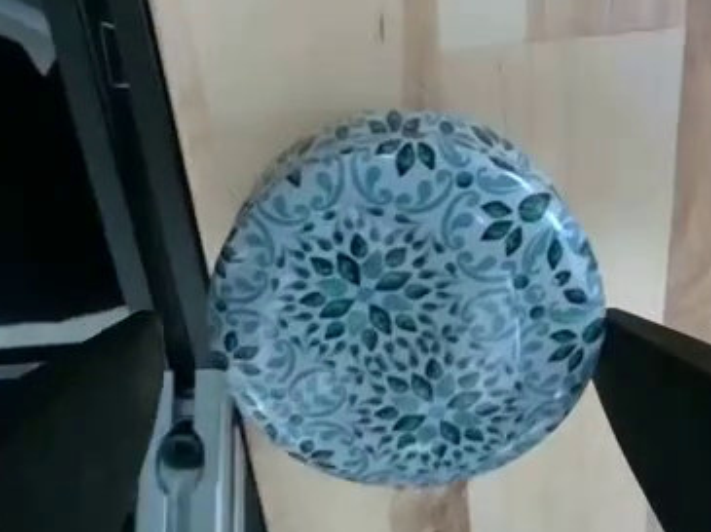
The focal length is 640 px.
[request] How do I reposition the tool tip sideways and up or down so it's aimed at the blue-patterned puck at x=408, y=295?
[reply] 0.1 centimetres right / 1.1 centimetres up
